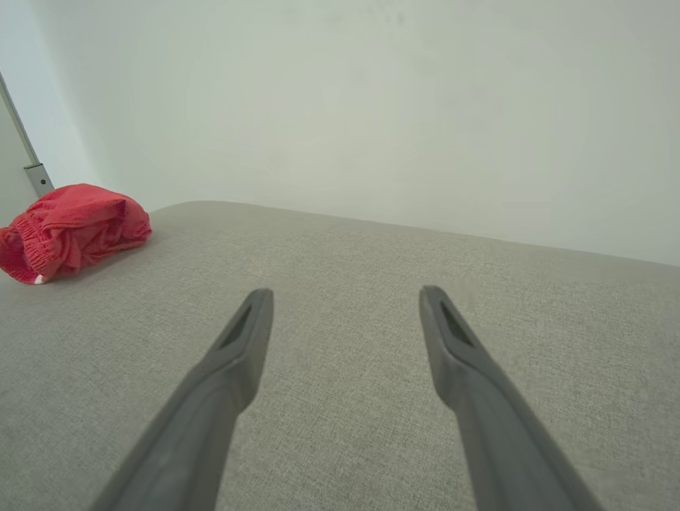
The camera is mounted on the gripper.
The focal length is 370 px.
Q1. Which is nearer to us in this shot, the spot at pixel <334, 299> or the spot at pixel <8, 153>?
A1. The spot at pixel <334, 299>.

Q2. Quick one: depth of the spot at pixel <460, 401> in millimetres?
A2. About 77 millimetres.

Q3. How far away from the viewer does the spot at pixel <549, 342> sit in millimetres?
A3. About 241 millimetres.

Q4. how about the spot at pixel <360, 121>, is it farther than 400 millimetres from the camera
A4. Yes.

